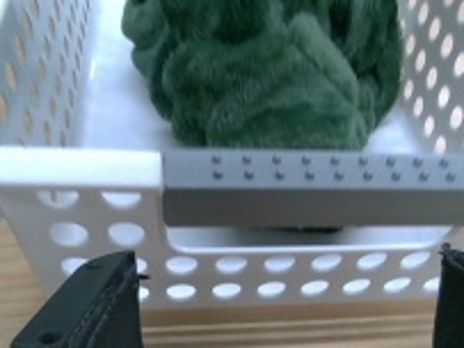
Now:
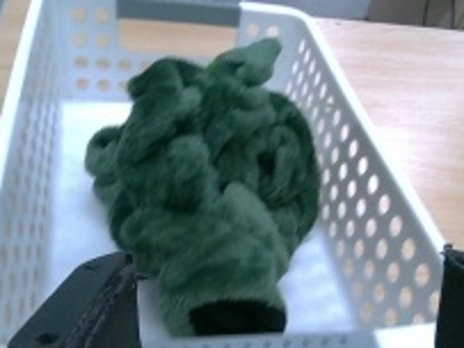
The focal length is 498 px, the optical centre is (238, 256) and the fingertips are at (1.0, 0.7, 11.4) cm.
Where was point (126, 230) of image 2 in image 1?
[169, 71]
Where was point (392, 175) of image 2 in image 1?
out of view
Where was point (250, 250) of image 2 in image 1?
[324, 97]
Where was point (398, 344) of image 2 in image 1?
out of view
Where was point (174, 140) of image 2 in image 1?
out of view
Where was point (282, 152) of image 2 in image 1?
[359, 2]
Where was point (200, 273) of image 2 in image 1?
[261, 116]
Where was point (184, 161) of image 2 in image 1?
out of view
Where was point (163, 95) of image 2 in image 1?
out of view
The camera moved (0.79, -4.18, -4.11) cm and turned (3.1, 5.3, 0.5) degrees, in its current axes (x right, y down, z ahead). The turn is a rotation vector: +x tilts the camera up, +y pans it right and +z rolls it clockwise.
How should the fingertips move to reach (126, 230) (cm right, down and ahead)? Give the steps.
In image 1: (169, 71)
Lens distortion: small
With the camera's turn undone = (169, 71) rotated by (-3.1, -5.3, -0.5) degrees = (122, 99)
Disparity in y = 99 - 230 = -131 px
Pixels from centre = 99 - 256 = -157 px
Depth = (focal length * move down - pixels from centre * move ahead) / disparity = (498 * (-4.18) - (-157) * (-4.11)) / (-131) = (-2081.64 - 645.27) / (-131) = -2726.91 / (-131) = 20.8 cm
Right of the camera = (x - centre x) * depth / focal length = (126 - 238) * 20.8 / 498 = -4.7 cm
Down from the camera = (y - centre y) * depth / focal length = (230 - 256) * 20.8 / 498 = -1.1 cm
From the fingertips = (right, down, depth) - fingertips = (-4.7, -1.1, 20.8) - (1.0, 0.7, 11.4) = (-5.7, -1.8, 9.4) cm
Between the fingers? no
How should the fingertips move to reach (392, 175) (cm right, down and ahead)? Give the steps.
In image 1: out of view, so can't triangulate
Estimated depth ~ 22.4 cm
Right of the camera = (x - centre x) * depth / focal length = (392 - 238) * 22.4 / 498 = 6.9 cm
Down from the camera = (y - centre y) * depth / focal length = (175 - 256) * 22.4 / 498 = -3.6 cm
From the fingertips = (right, down, depth) - fingertips = (6.9, -3.6, 22.4) - (1.0, 0.7, 11.4) = (5.9, -4.3, 11.0) cm
Between the fingers? no
